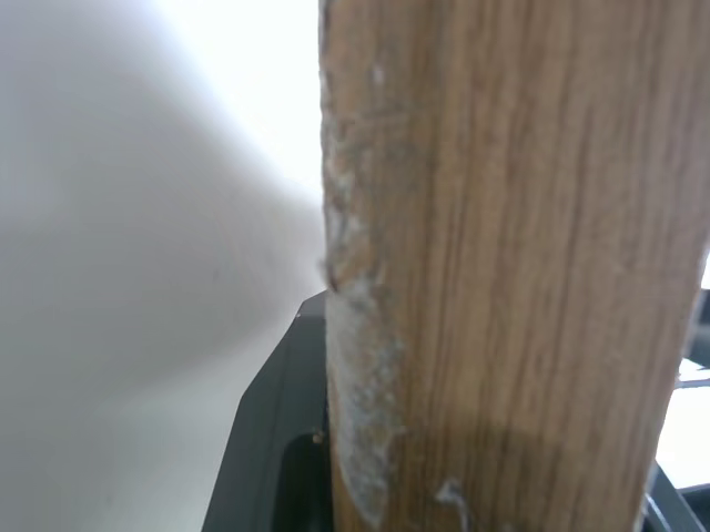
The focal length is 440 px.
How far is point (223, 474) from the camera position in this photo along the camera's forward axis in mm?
57

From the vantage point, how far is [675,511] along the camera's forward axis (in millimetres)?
60

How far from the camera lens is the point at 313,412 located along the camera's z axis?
0.061 m

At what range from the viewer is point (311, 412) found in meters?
0.061
